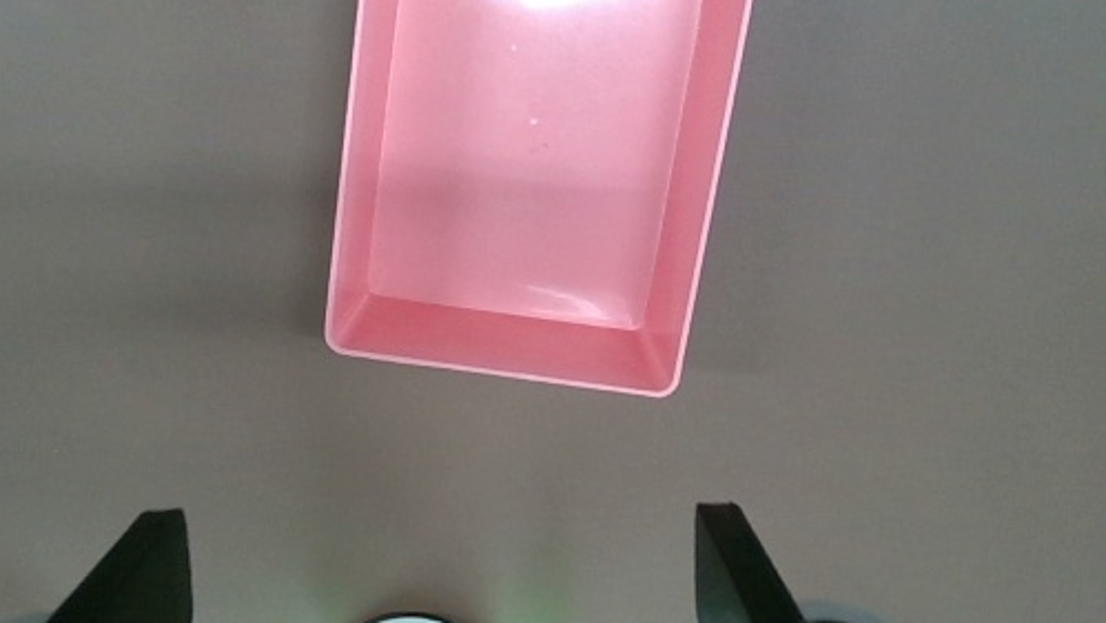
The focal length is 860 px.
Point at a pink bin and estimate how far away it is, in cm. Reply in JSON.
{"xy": [550, 25], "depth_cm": 62.8}
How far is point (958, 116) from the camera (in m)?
0.632
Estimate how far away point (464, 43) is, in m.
0.633
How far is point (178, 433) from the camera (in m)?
0.707
